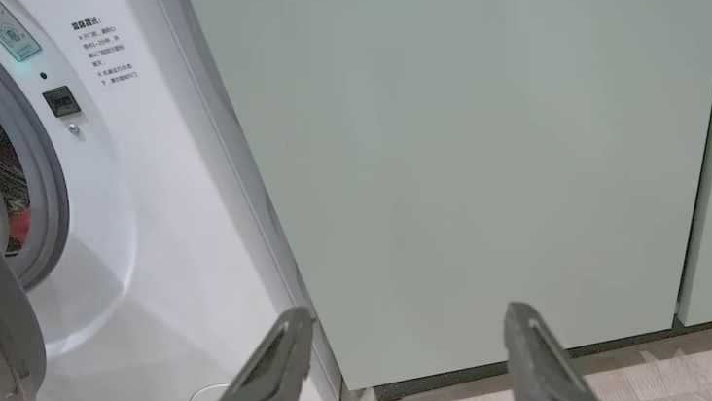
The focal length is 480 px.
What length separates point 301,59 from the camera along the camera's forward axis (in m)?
0.387

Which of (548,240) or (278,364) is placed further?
(548,240)

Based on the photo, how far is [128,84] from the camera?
391 millimetres

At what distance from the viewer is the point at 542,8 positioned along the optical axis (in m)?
0.366

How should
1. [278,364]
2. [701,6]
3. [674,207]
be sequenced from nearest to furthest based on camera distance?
[278,364], [701,6], [674,207]

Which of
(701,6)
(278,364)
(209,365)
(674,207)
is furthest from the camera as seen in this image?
(209,365)

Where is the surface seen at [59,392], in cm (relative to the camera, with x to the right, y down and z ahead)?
(-35.7, 23.2, 57.9)

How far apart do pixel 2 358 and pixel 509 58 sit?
0.443 m

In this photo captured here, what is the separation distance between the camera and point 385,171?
433 mm

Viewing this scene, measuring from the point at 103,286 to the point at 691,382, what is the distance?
0.715 m

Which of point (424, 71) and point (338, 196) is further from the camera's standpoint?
point (338, 196)

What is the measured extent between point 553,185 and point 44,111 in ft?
1.490

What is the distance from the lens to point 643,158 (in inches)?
16.78

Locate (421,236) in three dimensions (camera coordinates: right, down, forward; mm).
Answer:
(66, 36, 467)

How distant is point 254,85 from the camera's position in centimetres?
39.6

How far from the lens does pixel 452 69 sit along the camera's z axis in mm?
389

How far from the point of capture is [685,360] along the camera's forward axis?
1.907 feet

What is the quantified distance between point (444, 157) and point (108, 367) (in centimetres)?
45.1

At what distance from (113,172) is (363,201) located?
22.6 centimetres

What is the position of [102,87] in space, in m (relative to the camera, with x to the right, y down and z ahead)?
(-0.196, -0.087, 0.392)

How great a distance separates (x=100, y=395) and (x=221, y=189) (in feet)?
1.117

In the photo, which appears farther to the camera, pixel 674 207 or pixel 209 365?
pixel 209 365

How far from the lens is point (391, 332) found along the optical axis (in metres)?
0.531
